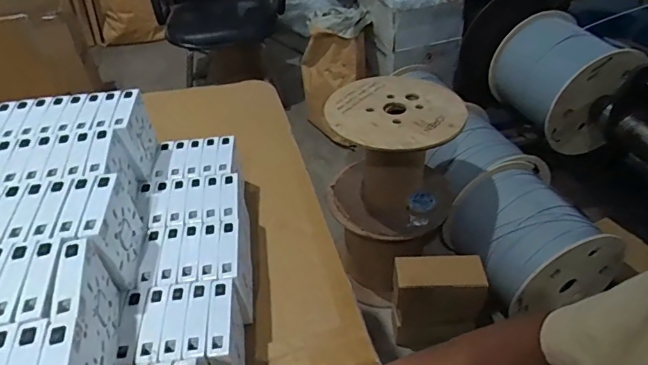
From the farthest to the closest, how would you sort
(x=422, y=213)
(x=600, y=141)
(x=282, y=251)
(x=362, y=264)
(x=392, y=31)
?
1. (x=392, y=31)
2. (x=600, y=141)
3. (x=362, y=264)
4. (x=422, y=213)
5. (x=282, y=251)

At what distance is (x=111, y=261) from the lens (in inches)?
17.84

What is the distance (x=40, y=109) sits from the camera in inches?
23.13

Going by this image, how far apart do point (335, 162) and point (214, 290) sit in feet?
4.505

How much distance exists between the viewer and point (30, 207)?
45.7 cm

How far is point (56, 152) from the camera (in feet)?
1.710

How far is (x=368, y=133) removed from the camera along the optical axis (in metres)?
1.079

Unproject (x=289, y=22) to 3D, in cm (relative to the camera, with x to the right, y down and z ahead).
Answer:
(-20.1, -93.7, 278.9)

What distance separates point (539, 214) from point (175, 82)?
1609mm

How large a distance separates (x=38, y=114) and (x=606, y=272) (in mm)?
1329

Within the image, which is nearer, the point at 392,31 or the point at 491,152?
the point at 491,152

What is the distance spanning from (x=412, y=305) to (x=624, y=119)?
0.797m

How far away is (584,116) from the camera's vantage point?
145.8 cm

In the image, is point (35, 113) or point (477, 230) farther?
point (477, 230)

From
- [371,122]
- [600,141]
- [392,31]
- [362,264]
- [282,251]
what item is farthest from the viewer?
[392,31]

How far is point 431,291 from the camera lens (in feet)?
3.723

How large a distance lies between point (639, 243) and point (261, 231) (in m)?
1.121

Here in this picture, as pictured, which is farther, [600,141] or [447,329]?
[600,141]

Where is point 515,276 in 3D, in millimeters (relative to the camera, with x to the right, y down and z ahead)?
(509, 249, 1262)

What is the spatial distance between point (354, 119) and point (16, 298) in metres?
0.855

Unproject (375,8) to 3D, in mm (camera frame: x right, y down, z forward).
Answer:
(200, -678, 1847)

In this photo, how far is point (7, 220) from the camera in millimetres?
443

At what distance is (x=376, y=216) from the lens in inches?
50.05
